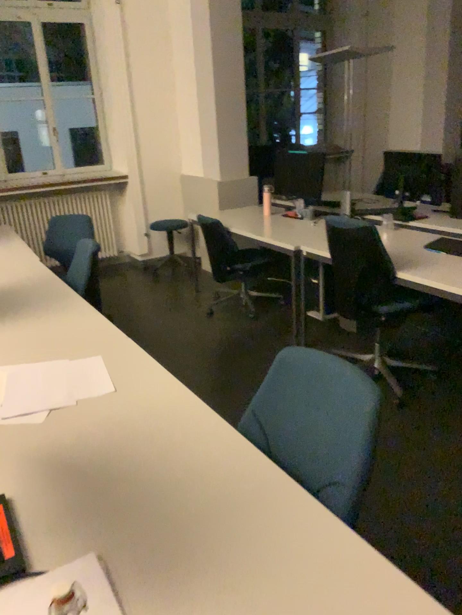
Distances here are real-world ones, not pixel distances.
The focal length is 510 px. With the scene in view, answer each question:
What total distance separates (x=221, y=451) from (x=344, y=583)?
0.46 metres

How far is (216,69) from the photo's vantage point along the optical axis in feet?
15.5

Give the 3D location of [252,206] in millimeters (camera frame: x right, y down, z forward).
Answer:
(209, -868, 4738)

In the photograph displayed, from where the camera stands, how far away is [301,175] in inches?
164

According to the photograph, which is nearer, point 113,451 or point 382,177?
point 113,451

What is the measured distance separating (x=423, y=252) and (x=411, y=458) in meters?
1.20

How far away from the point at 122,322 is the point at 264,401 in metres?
2.87

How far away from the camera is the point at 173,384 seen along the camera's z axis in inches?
63.4

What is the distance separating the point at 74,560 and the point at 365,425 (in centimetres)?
63

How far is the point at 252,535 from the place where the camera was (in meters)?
1.01

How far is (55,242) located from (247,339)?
6.08 ft

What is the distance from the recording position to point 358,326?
9.72 ft

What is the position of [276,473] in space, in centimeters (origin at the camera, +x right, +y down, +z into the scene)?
(11, 40, 119)

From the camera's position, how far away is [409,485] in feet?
7.13

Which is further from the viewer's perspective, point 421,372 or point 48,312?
point 421,372

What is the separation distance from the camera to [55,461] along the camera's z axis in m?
1.27

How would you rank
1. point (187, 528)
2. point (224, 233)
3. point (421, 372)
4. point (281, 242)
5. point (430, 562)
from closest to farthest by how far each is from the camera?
point (187, 528) < point (430, 562) < point (421, 372) < point (281, 242) < point (224, 233)

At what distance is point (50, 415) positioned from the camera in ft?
4.86

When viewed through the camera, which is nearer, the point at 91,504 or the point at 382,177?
the point at 91,504

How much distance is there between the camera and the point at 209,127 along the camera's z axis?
192 inches

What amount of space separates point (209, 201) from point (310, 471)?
3996 mm

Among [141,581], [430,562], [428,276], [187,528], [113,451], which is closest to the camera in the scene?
[141,581]

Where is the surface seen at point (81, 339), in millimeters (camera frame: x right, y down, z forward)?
(-575, 148, 1997)
